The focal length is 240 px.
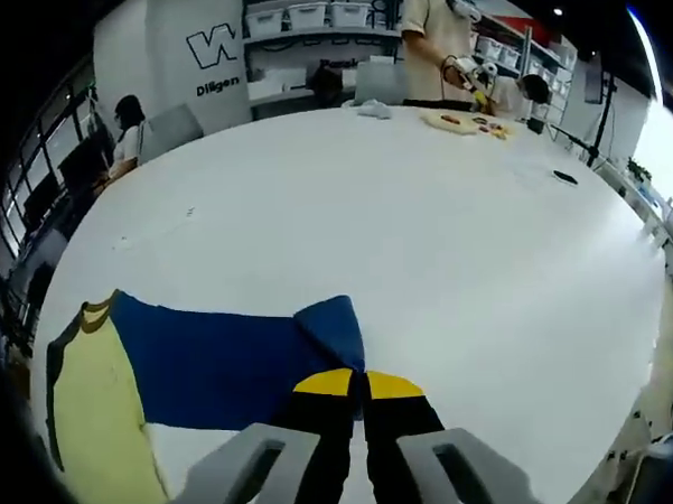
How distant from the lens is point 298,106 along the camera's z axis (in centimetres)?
171.5

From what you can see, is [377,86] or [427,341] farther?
[377,86]

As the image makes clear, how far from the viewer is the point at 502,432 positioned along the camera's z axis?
12.2 cm

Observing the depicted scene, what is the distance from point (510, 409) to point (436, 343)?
0.346 feet

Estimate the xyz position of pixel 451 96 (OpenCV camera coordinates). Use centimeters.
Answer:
(50.0, -71.1, 80.2)

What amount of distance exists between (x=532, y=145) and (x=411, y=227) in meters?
0.885

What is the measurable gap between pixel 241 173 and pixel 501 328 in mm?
524

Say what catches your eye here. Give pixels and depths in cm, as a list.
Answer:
- blue sleeve [217, 363]: 18.7 cm

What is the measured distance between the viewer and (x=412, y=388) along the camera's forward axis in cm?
8.2

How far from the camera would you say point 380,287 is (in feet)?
0.805

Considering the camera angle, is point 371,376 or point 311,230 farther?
point 311,230

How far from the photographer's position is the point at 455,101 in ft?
2.685

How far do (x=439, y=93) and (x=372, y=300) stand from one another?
3.351 ft

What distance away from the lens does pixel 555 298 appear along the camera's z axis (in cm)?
20.5

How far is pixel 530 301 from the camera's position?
8.26 inches

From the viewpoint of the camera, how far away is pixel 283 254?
0.938 ft

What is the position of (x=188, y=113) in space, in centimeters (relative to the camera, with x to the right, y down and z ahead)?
(-127.9, -118.4, 146.5)

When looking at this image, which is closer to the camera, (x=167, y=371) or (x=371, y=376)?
(x=371, y=376)
